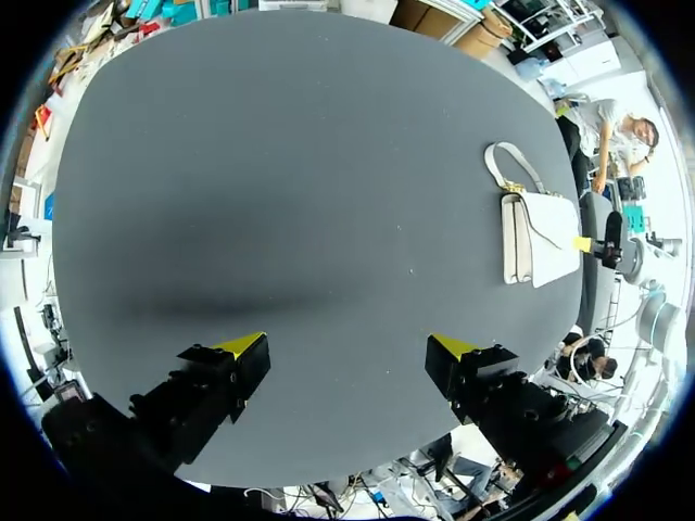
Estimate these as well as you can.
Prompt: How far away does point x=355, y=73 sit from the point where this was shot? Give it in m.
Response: 0.215 m.

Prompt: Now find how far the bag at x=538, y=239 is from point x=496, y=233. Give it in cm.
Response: That's roughly 6.9 cm.

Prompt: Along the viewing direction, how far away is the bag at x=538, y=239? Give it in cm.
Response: Its depth is about 24.6 cm.

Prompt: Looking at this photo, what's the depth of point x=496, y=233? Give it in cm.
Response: Estimated at 27.8 cm.

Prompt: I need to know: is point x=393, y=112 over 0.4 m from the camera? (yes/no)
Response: no

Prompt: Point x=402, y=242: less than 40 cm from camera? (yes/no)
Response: yes

